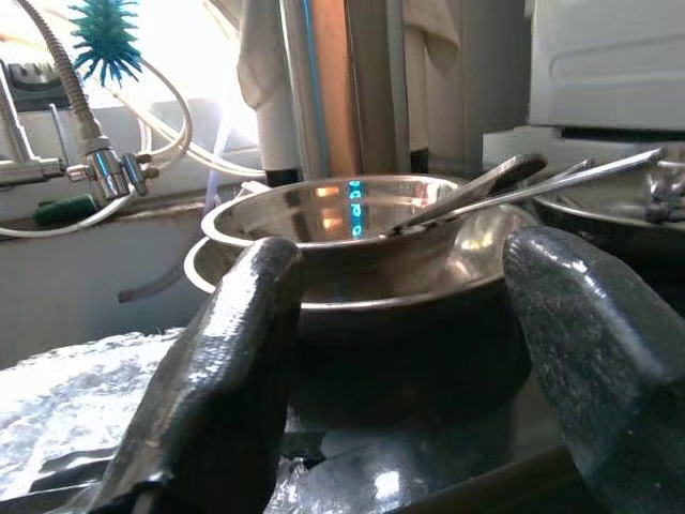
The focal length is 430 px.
Input: Tell me whether the surface at (583, 302) is closer to the camera than the surface at (456, 272).
Output: yes
Input: Is the surface at (138, 170) nearer the camera than the surface at (648, 336) is?
Output: no
Input: For the surface at (470, 189) and the surface at (156, 162), whose distance to the camera is larger?
Output: the surface at (156, 162)
Input: Along the viewing direction, how far away is the surface at (116, 389)?
Output: about 5.5 inches
